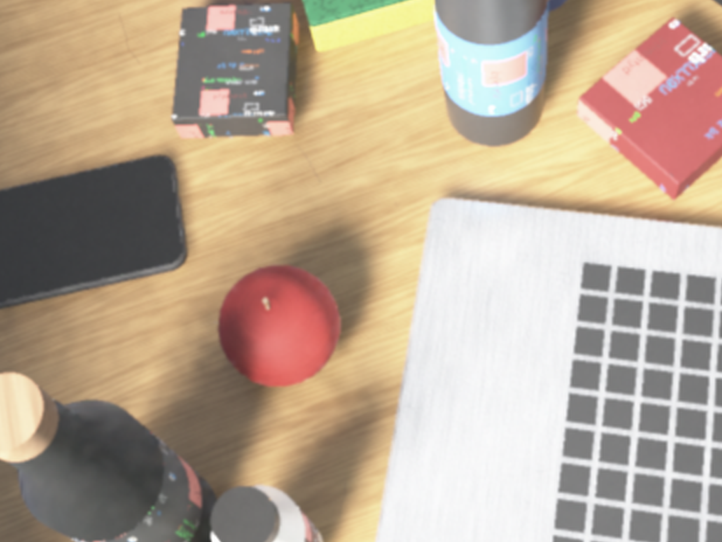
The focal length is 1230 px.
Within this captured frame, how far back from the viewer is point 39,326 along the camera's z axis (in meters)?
0.730

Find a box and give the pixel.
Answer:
(673,107)

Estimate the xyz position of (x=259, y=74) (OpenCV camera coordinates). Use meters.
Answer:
(-0.062, -0.119, 0.744)

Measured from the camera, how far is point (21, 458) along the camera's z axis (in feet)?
1.553

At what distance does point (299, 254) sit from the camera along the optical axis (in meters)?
0.727

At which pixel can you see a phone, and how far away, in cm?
(53,238), 74.1 cm

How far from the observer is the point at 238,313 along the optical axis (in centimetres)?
65.5

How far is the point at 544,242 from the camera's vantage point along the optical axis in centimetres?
69.9

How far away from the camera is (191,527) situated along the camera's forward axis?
626 millimetres

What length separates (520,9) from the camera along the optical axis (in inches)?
23.91

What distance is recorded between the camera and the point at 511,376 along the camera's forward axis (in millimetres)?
673
